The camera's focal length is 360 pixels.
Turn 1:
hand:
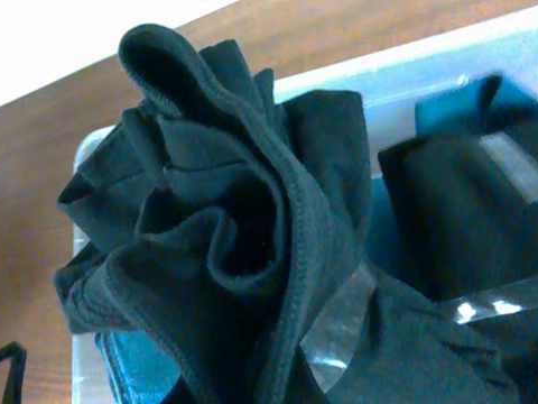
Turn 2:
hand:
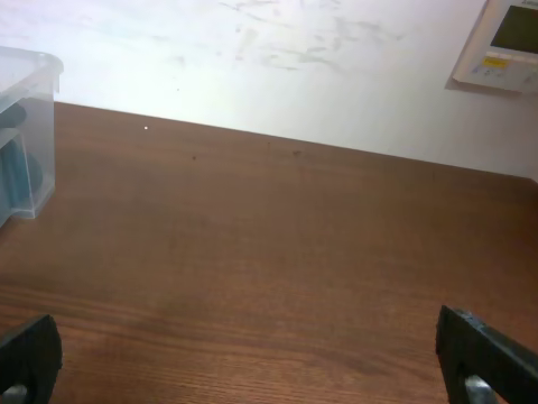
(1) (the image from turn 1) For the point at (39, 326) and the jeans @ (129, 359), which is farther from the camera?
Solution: The more distant is the point at (39, 326).
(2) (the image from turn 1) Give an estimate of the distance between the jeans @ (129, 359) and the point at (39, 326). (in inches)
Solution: That's roughly 10.8 inches.
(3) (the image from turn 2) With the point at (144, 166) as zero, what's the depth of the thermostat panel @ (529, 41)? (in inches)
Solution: 3.3 inches behind.
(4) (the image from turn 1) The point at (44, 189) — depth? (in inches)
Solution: 18.2 inches from the camera.
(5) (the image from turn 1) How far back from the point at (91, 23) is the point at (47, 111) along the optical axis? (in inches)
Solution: Approximately 2.9 inches.
